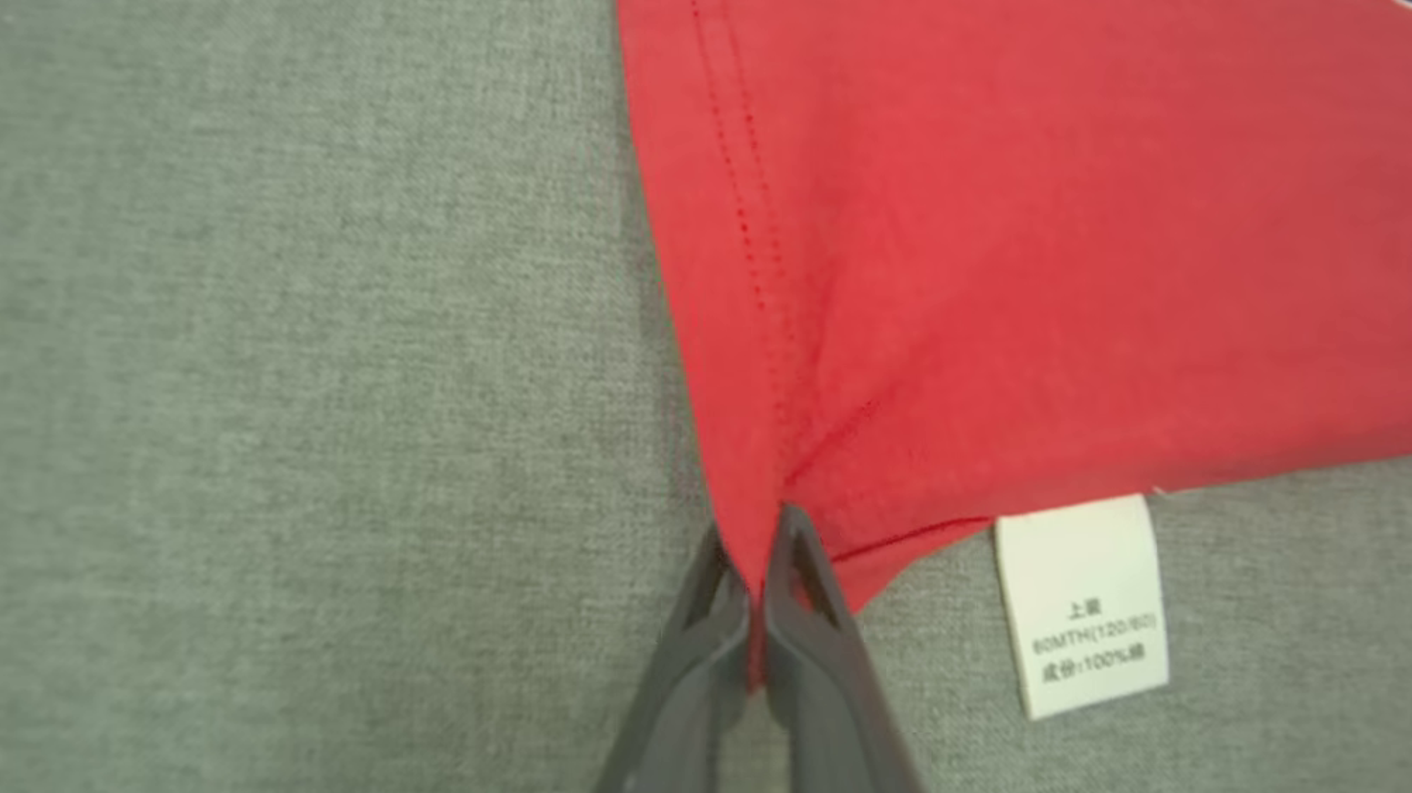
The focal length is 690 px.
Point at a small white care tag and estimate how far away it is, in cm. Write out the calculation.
Position in the image: (1073, 552)
Opposite edges: (1069, 507), (1102, 700)
Apparent size = √((1102 - 1069)² + (700 - 507)²) = 196 px
True size ≈ 2.9 cm
Depth = focal length × true size / apparent size = 690 × 2.9 / 196 = 10.2 cm
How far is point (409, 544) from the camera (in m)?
0.09
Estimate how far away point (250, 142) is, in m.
0.10
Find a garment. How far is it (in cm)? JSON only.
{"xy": [1136, 228], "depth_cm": 11.9}
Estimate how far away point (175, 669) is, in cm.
8.2
